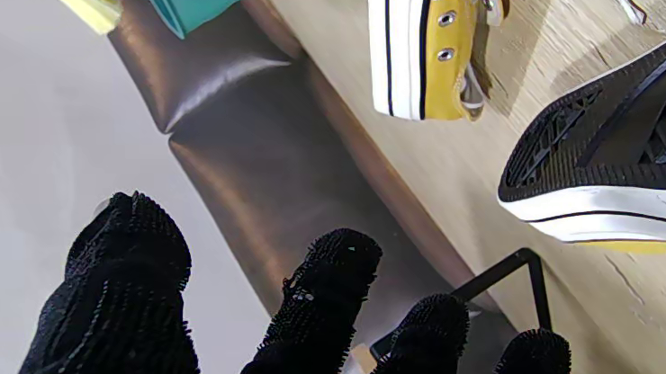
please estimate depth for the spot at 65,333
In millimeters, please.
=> 68mm
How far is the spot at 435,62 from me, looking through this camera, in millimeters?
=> 276mm
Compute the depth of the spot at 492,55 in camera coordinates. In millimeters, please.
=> 305mm
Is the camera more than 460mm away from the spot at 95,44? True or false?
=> true
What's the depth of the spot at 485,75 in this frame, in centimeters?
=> 32.3cm
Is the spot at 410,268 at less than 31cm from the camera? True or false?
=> false
